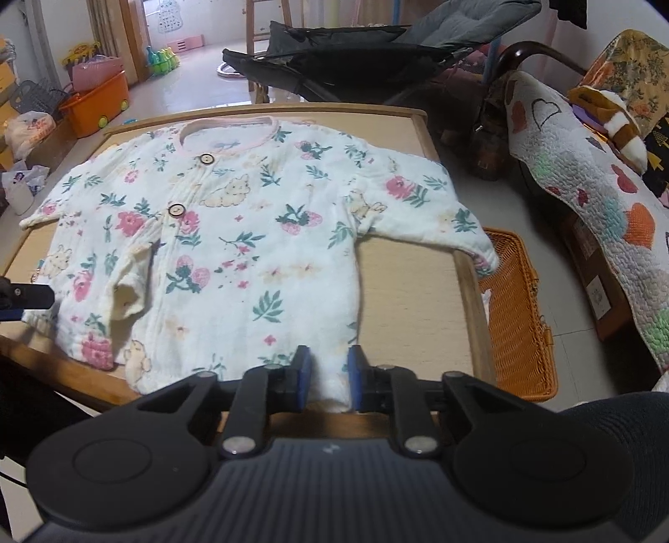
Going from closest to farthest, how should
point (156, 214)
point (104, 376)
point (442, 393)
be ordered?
point (442, 393) < point (104, 376) < point (156, 214)

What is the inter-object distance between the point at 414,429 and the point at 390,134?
333mm

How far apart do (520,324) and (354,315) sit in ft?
1.745

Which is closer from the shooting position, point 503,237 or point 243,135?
point 243,135

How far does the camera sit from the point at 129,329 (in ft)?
0.563

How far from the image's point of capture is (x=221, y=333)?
174 mm

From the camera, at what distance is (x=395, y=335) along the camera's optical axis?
7.05 inches

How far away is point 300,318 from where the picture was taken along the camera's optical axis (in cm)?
17.7

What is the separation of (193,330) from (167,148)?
0.241 m

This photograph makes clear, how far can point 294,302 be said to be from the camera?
184mm

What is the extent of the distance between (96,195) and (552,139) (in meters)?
0.973

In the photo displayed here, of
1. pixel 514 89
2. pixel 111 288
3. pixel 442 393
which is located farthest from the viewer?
pixel 514 89

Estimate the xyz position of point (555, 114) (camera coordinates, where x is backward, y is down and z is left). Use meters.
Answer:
(-0.614, -0.475, -0.644)

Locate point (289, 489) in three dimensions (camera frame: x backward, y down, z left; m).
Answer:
(-0.043, 0.035, 0.007)

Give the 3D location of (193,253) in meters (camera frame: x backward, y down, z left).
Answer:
(-0.209, -0.020, 0.099)

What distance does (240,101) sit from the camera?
1.498m

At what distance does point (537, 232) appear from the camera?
880 mm

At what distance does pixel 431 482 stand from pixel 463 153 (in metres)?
1.278

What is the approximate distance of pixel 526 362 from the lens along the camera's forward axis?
1.628 feet

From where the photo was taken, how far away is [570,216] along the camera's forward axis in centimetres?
79.5

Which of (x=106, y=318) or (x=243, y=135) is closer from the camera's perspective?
(x=106, y=318)

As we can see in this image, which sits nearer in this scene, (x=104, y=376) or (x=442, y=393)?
(x=442, y=393)

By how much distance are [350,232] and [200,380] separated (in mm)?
153
